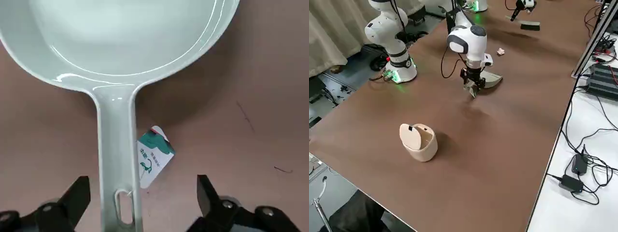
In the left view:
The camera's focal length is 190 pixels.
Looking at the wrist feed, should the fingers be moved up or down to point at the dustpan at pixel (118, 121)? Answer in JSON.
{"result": "up"}
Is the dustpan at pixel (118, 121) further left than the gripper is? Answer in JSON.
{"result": true}
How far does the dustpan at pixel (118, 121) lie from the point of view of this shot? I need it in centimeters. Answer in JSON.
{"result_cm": 14.8}
